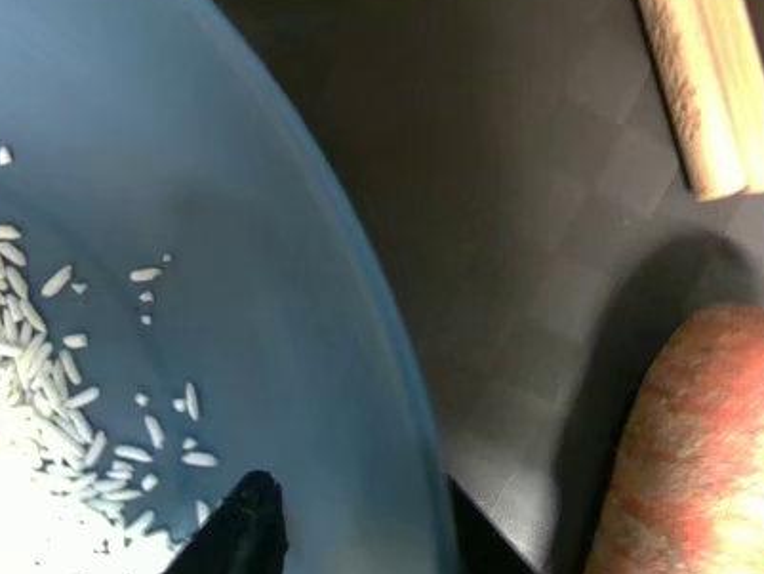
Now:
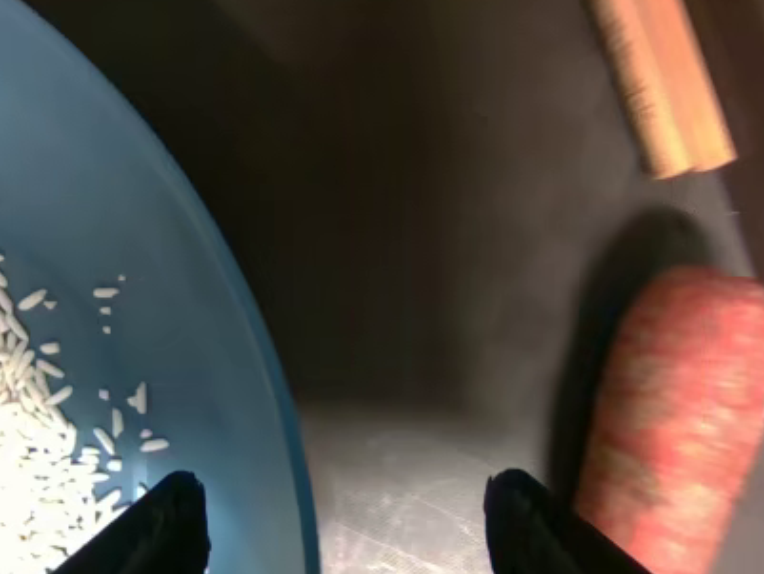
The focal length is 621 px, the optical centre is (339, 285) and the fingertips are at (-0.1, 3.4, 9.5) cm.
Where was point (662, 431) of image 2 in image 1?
[701, 508]
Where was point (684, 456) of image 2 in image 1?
[728, 540]
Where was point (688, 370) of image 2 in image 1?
[737, 437]
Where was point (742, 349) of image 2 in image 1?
out of view
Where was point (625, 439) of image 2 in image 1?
[654, 512]
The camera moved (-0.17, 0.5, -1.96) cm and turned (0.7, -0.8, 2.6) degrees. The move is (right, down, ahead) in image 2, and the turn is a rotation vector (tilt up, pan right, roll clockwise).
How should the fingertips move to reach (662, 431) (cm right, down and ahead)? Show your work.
In image 1: (701, 508)
Lens distortion: small
Corrected for the turn = (701, 508) rotated by (-0.7, 0.8, -2.6) degrees = (724, 501)
Shift in y = 501 - 431 = 70 px
Pixels from centre = 501 - 285 = 216 px
Depth = (focal length * move down - pixels from centre * move ahead) / shift = (621 * 0.5 - 216 * (-1.96)) / 70 = (310.5 - (-423.36)) / 70 = 733.86 / 70 = 10.5 cm
Right of the camera = (x - centre x) * depth / focal length = (662 - 339) * 10.5 / 621 = 5.5 cm
Down from the camera = (y - centre y) * depth / focal length = (431 - 285) * 10.5 / 621 = 2.5 cm
Offset = (right, down, depth) - fingertips = (5.5, 2.5, 10.5) - (-0.1, 3.4, 9.5) = (5.6, -0.9, 1.0) cm
If I closed now, would that point be between the fingertips? no
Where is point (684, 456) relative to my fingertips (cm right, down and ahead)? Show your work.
In image 1: (728, 540)
Lens distortion: small
Corrected for the turn = (728, 540) rotated by (-0.7, 0.8, -2.6) degrees = (754, 533)
Shift in y = 533 - 456 = 77 px
Pixels from centre = 533 - 285 = 248 px
Depth = (focal length * move down - pixels from centre * move ahead) / shift = (621 * 0.5 - 248 * (-1.96)) / 77 = (310.5 - (-486.08)) / 77 = 796.58 / 77 = 10.3 cm
Right of the camera = (x - centre x) * depth / focal length = (684 - 339) * 10.3 / 621 = 5.7 cm
Down from the camera = (y - centre y) * depth / focal length = (456 - 285) * 10.3 / 621 = 2.8 cm
Offset = (right, down, depth) - fingertips = (5.7, 2.8, 10.3) - (-0.1, 3.4, 9.5) = (5.8, -0.6, 0.8) cm
If I closed now, would that point be between the fingertips? no
